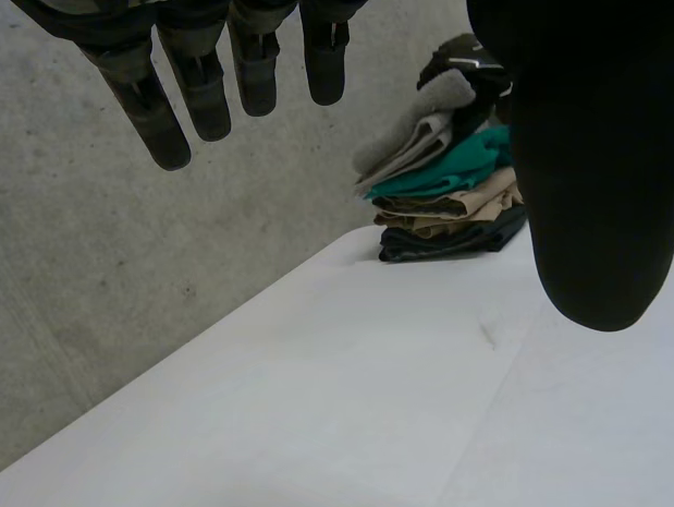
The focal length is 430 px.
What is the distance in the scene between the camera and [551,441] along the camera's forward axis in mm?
278

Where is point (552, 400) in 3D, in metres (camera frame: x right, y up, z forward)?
(0.158, -0.108, 0.310)

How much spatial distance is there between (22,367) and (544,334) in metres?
0.636

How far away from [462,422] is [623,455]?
0.104 m

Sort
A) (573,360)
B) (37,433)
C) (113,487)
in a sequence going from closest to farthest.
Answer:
(573,360), (113,487), (37,433)

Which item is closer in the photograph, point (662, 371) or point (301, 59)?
point (662, 371)

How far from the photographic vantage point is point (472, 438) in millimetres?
304

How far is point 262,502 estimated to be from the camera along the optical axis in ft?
1.047

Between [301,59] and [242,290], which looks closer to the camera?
[242,290]

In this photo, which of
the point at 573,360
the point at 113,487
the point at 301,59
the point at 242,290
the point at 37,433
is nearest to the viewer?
the point at 573,360

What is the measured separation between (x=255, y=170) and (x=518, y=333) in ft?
2.012

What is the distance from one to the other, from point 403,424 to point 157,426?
30.1 centimetres

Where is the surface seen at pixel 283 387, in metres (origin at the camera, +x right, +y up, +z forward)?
(-0.058, -0.145, 0.460)

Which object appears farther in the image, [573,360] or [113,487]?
[113,487]

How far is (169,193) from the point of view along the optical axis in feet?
2.379

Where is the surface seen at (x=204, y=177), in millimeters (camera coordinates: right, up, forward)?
(-240, 138, 773)

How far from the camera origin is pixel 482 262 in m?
0.577

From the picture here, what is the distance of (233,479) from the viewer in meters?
0.354

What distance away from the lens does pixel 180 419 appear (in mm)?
478

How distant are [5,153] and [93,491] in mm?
445

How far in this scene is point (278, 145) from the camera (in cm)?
90.2

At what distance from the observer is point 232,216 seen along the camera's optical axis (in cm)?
81.0

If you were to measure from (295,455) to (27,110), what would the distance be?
1.914 feet
